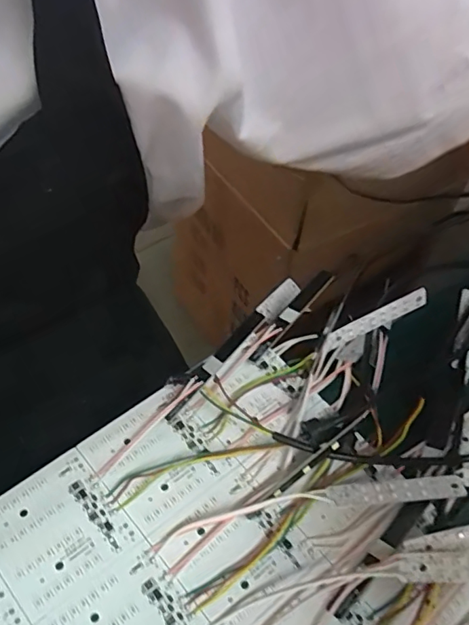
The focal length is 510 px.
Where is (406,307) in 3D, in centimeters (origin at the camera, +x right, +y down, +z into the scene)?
(9.1, 0.0, 28.1)

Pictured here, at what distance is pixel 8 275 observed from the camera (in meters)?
0.246

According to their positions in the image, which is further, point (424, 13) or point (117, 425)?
point (117, 425)

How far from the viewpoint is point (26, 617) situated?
18.7 cm

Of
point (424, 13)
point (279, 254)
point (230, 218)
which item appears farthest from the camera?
point (230, 218)

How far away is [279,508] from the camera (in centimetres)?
22.6

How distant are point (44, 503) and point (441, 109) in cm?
25.0

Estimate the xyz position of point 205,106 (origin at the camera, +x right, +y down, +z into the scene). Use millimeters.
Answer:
(-12, -77, 217)

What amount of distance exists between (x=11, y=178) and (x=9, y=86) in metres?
0.032

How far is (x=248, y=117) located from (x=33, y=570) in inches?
8.55

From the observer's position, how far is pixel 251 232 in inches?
32.06

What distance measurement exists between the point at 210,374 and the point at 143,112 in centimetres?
11.4

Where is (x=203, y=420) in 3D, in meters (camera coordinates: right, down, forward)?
(-0.016, 0.056, 0.252)

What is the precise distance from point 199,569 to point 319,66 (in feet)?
0.712

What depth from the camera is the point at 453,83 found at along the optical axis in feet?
0.793

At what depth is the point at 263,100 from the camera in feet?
0.790

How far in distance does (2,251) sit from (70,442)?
0.471ft

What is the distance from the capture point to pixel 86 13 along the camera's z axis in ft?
0.626

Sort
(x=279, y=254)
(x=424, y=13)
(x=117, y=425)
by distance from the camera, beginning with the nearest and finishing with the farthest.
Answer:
1. (x=424, y=13)
2. (x=117, y=425)
3. (x=279, y=254)

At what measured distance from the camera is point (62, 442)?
32.1 centimetres

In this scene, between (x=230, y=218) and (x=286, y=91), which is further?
(x=230, y=218)

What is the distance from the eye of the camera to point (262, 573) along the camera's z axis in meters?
0.207

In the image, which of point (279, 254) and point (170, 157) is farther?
point (279, 254)
